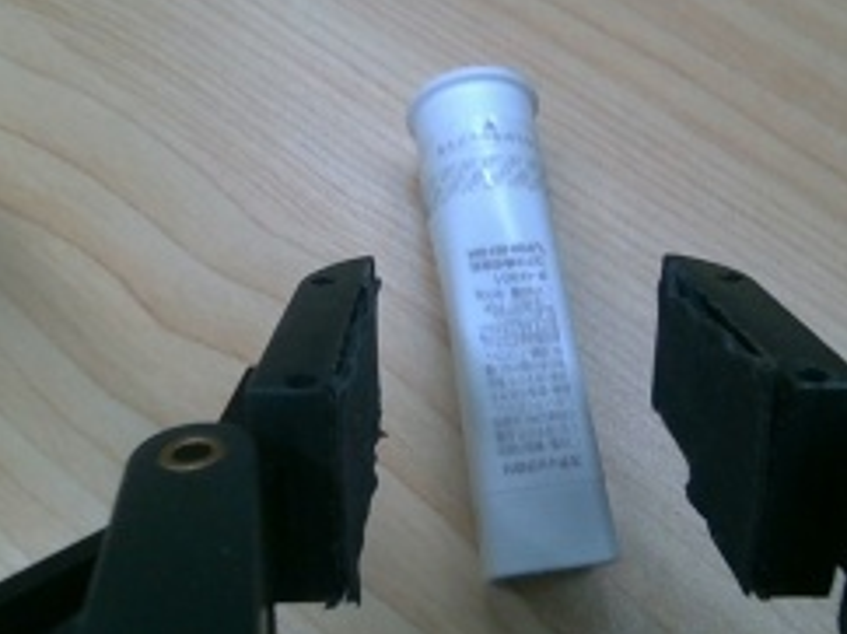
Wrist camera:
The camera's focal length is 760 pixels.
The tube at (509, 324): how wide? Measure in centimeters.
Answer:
roughly 2.0 cm
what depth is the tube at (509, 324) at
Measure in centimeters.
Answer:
roughly 12.4 cm
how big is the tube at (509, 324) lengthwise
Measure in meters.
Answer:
roughly 0.088 m
